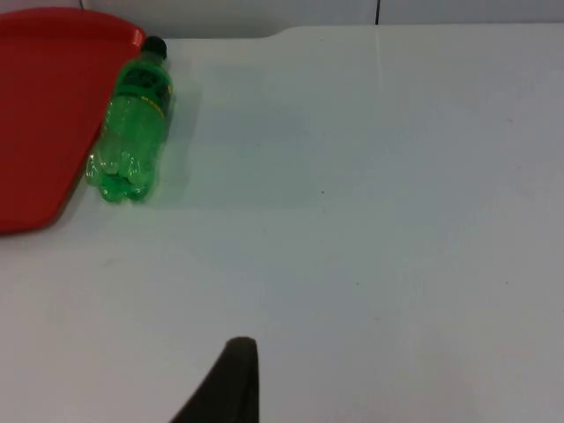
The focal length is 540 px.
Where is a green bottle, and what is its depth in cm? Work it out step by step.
Location: (124, 156)
Opposite edges: (106, 112), (166, 127)
Size in the image = sqrt((166 - 106)^2 + (127 - 112)^2) = 62 px
Real size: about 6.2 cm
Distance from the camera = focal length * real size / size in the image = 540 * 6.2 / 62 = 54.0 cm
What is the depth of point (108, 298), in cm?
46.3
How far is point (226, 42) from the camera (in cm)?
71.9
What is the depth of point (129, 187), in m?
0.515
